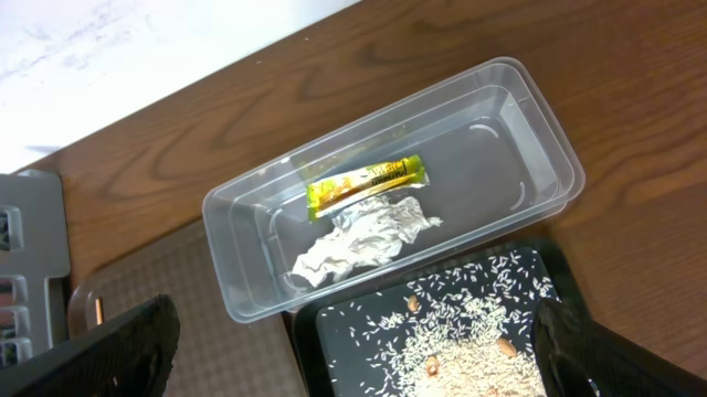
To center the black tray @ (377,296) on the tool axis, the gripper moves 0.03 metres right and 0.19 metres down.
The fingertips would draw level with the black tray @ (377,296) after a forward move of 0.24 metres.
